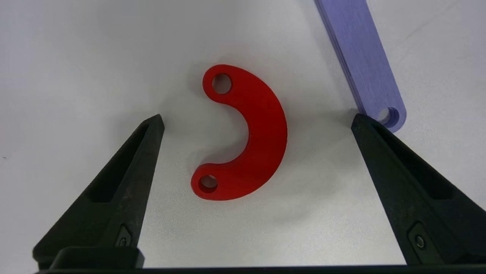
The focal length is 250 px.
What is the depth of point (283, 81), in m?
0.117
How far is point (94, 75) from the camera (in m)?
0.118
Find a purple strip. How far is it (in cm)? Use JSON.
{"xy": [344, 13], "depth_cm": 10.7}
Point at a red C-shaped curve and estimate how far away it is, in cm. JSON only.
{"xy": [242, 174], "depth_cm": 12.2}
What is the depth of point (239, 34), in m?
0.113
